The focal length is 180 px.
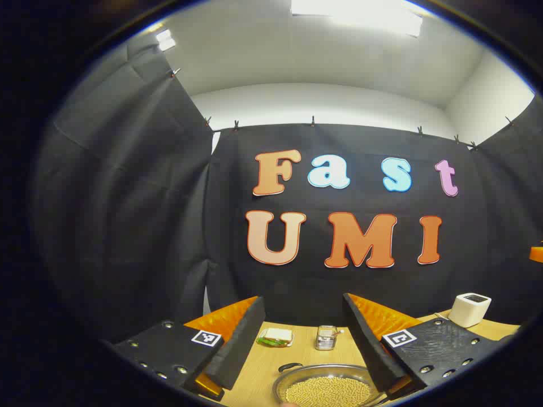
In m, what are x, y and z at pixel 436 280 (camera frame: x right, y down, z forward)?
(0.862, 0.481, 0.573)

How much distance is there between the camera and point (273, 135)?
103.1 centimetres

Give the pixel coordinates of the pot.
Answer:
(328,384)

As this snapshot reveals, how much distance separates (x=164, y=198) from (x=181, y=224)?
19.2 centimetres

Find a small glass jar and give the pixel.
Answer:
(326, 337)

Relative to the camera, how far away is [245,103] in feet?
4.812

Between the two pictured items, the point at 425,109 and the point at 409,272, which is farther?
the point at 425,109

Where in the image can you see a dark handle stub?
[289,366]

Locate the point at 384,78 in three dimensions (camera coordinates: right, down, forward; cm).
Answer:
(106.0, -148.0, 114.0)

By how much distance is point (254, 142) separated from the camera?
41.42 inches

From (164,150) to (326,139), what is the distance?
0.841m

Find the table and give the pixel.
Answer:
[262, 367]

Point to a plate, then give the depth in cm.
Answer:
(276,337), 52.5 cm

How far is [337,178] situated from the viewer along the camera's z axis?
2.885ft

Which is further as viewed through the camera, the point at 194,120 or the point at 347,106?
the point at 347,106

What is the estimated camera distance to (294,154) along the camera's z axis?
3.124 ft

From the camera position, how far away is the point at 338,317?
0.707 metres

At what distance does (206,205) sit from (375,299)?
1057 mm

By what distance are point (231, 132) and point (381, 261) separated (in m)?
1.229

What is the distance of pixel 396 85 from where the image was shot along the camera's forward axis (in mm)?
1151

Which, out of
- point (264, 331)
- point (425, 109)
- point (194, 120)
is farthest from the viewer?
point (425, 109)

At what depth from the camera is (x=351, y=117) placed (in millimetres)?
1178
